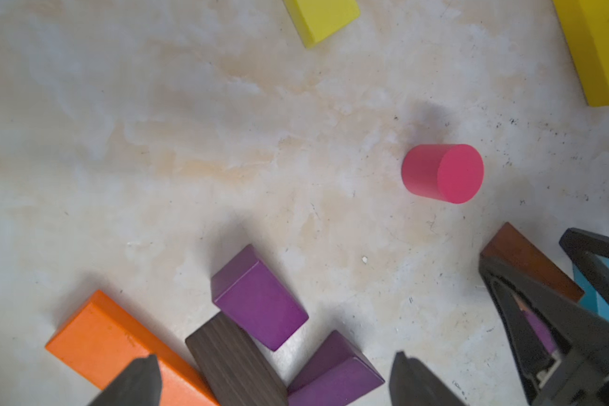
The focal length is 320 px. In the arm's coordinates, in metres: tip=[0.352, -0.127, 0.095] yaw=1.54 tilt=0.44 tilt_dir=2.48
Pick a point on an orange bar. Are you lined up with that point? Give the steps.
Orange bar: pixel (99, 341)
Where the gripper would land: (233, 284)
Offset right in the picture ≈ -0.062 m
Offset up in the picture ≈ -0.025 m
Picture right, in the arm's axes = (cos(yaw), sin(yaw)) = (cos(1.54), sin(1.54)) = (0.031, 1.000)
Picture up, in the arm's axes = (-sin(yaw), cos(yaw)) = (-1.000, 0.031)
Move = offset right × picture right + offset up × picture up = -0.062 × (0.031, 1.000) + (-0.025) × (-1.000, 0.031) = (0.023, -0.063) m
New position = tip + move = (0.352, -0.127) + (0.023, -0.063) = (0.375, -0.190) m
Length of the move = √(0.023² + (-0.063)²) = 0.067 m
Lined up (within 0.02 m)? 0.067 ≥ 0.02, so no
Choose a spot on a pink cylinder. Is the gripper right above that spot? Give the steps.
Pink cylinder: pixel (442, 170)
Where the gripper would land: (233, 284)
Offset right in the picture ≈ 0.110 m
Offset up in the picture ≈ 0.049 m
Picture right, in the arm's axes = (cos(yaw), sin(yaw)) = (cos(1.54), sin(1.54)) = (0.031, 1.000)
Picture up, in the arm's axes = (-sin(yaw), cos(yaw)) = (-1.000, 0.031)
Move = offset right × picture right + offset up × picture up = 0.110 × (0.031, 1.000) + 0.049 × (-1.000, 0.031) = (-0.046, 0.112) m
New position = tip + move = (0.352, -0.127) + (-0.046, 0.112) = (0.306, -0.015) m
Length of the move = √((-0.046)² + 0.112²) = 0.121 m
Lined up (within 0.02 m)? 0.121 ≥ 0.02, so no
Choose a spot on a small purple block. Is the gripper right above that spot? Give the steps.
Small purple block: pixel (250, 294)
Where the gripper would land: (233, 284)
Offset right in the picture ≈ 0.009 m
Offset up in the picture ≈ -0.008 m
Picture right, in the arm's axes = (cos(yaw), sin(yaw)) = (cos(1.54), sin(1.54)) = (0.031, 1.000)
Picture up, in the arm's axes = (-sin(yaw), cos(yaw)) = (-1.000, 0.031)
Move = offset right × picture right + offset up × picture up = 0.009 × (0.031, 1.000) + (-0.008) × (-1.000, 0.031) = (0.008, 0.009) m
New position = tip + move = (0.352, -0.127) + (0.008, 0.009) = (0.360, -0.118) m
Length of the move = √(0.008² + 0.009²) = 0.012 m
Lined up (within 0.02 m)? 0.012 < 0.02, so yes
